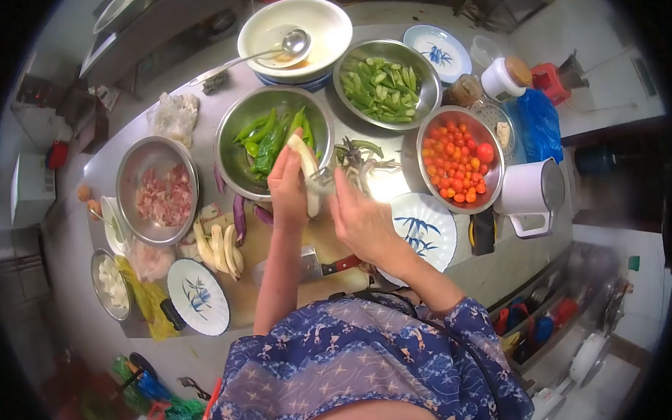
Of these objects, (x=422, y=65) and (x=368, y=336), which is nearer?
(x=368, y=336)

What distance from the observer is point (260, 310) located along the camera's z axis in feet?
1.191

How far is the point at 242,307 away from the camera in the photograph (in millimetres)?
568

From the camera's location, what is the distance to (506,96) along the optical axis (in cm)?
50.4

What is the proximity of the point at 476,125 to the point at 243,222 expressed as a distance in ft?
2.390

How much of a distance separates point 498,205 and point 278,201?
610mm

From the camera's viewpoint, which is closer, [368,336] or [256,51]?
[368,336]

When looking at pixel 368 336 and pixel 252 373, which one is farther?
pixel 368 336

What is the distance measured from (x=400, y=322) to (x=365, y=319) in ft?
0.167

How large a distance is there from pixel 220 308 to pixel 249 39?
2.318 ft

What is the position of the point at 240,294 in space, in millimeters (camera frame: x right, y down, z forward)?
(-266, 233, 558)

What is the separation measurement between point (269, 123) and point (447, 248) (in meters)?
0.563

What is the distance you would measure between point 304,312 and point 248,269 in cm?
28.4

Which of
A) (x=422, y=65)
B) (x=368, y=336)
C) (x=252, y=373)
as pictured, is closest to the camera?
(x=252, y=373)

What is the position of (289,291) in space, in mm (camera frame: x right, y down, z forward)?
(-82, 143, 377)

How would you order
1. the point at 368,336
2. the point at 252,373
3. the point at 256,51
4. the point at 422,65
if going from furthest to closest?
the point at 422,65 > the point at 256,51 > the point at 368,336 > the point at 252,373

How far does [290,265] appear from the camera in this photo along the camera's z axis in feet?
1.207

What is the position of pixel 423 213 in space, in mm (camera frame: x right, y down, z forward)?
(226, 7, 555)

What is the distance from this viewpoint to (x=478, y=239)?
564 mm

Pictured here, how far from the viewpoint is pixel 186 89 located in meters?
0.526

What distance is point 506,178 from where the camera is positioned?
49.0cm

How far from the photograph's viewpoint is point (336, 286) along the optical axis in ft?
1.737

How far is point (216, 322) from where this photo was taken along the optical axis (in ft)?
1.669
